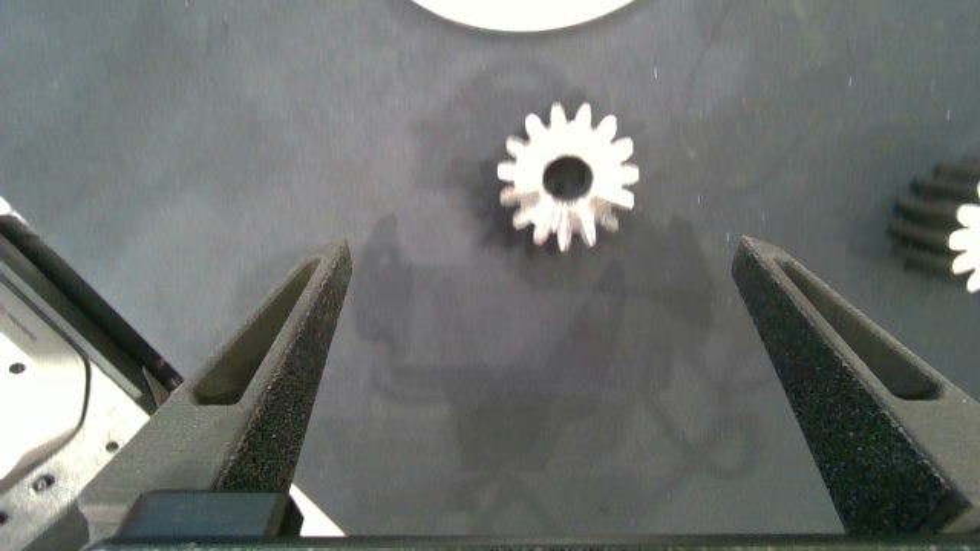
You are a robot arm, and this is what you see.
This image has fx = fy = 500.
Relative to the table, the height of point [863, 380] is ten centimetres.
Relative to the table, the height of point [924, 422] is eleven centimetres.
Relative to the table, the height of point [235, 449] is twelve centimetres.
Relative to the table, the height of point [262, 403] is eleven centimetres.
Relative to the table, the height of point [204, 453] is twelve centimetres.
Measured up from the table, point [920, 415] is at eleven centimetres.
